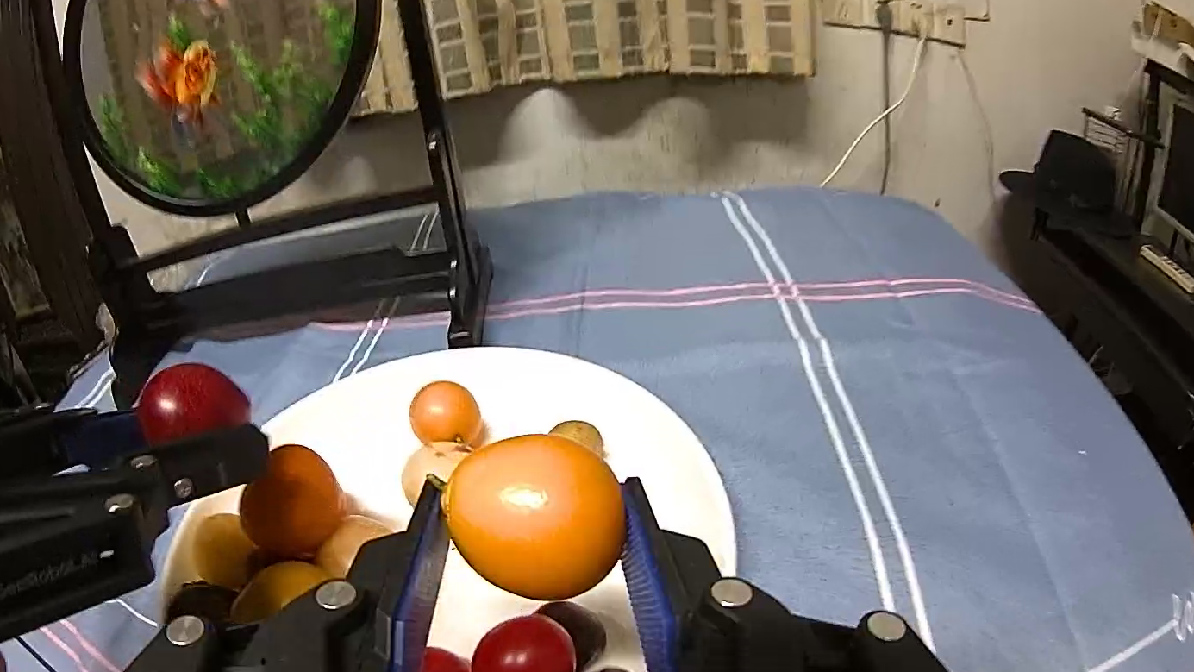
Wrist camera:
Judging by the image, how wide do you think the orange fruit at pixel [535, 510] is?
Answer:
The orange fruit at pixel [535, 510] has a width of 3.6 centimetres.
How far does the camera sit from the white plate at pixel [353, 420]?
Answer:
The depth of the white plate at pixel [353, 420] is 29.0 centimetres.
dist the small red fruit at pixel [186, 400] to the orange fruit at pixel [535, 510]?
Answer:
distance from the small red fruit at pixel [186, 400] to the orange fruit at pixel [535, 510] is roughly 11.9 centimetres
So how far away from us is the orange fruit at pixel [535, 510] in this picture?
Answer:
From where the picture was taken, the orange fruit at pixel [535, 510] is about 9.7 centimetres away.
